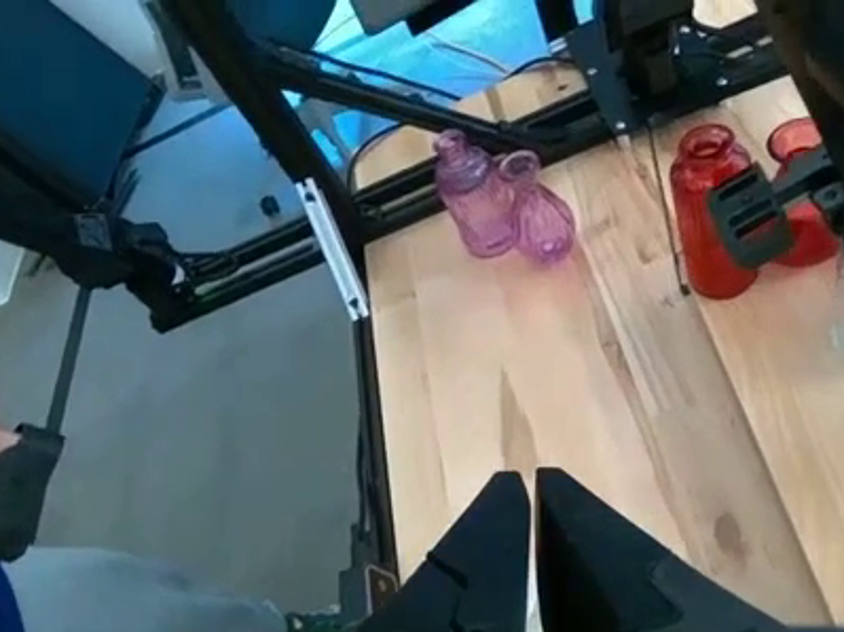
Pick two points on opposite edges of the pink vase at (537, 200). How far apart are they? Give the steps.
Physical span ≈ 10.7 cm
Edge pixels: (527, 151), (551, 263)
Span in pixels = √((551 − 527)² + (263 − 151)²) = 115 px
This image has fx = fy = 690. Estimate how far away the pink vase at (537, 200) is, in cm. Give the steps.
Depth = focal length × physical span / span in pixels = 690 × 10.7 / 115 = 64.2 cm
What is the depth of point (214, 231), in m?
2.463
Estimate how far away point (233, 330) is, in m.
2.151
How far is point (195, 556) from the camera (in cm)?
173.1
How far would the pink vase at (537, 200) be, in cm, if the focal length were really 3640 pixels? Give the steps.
Depth = focal length × physical span / span in pixels = 3640 × 10.7 / 115 = 338.7 cm
